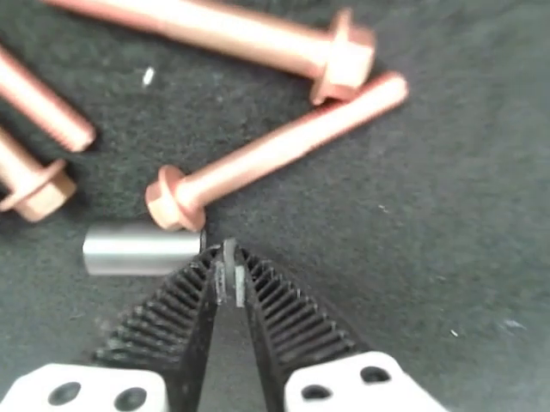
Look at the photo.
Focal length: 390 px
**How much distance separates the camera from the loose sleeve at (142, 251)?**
12.1 centimeters

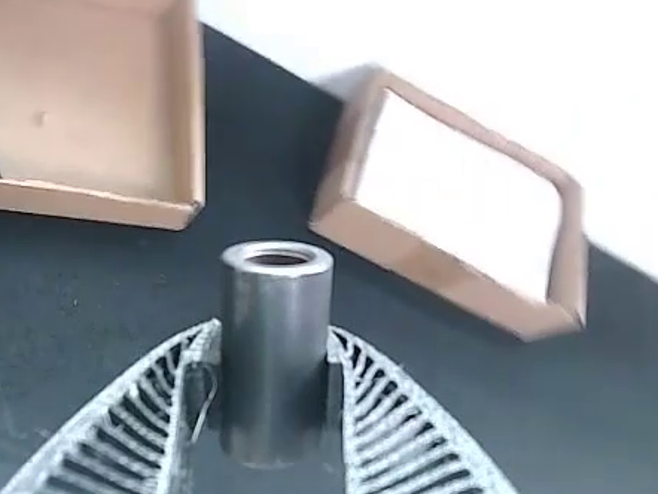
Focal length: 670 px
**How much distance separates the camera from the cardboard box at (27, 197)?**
33.6 centimeters

